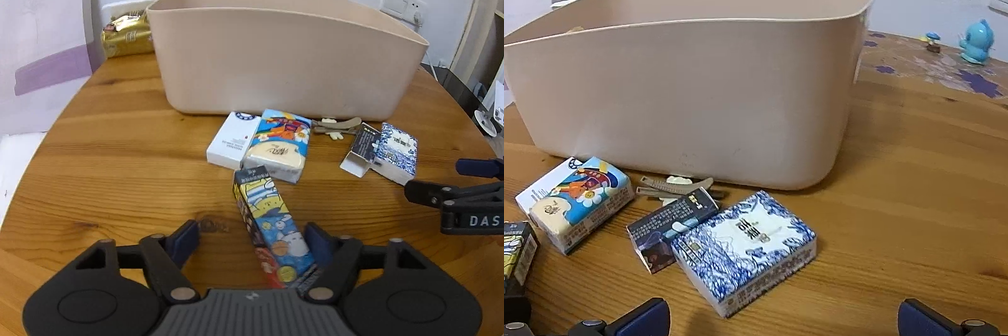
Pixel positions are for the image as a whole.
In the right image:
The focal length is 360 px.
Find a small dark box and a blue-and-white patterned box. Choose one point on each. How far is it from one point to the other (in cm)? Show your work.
Small dark box: at (669, 229), depth ≈ 18.6 cm
Blue-and-white patterned box: at (744, 249), depth ≈ 17.8 cm
Offset in the image plane ≈ 4.2 cm
Depth offset = 18.6 - 17.8 = 0.8 cm
Distance = √(offset in the image plane² + depth offset²) = √(4.2² + 0.8²) = 4.3 cm
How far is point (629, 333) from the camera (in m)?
0.096
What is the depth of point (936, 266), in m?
0.198
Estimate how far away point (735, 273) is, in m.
0.170
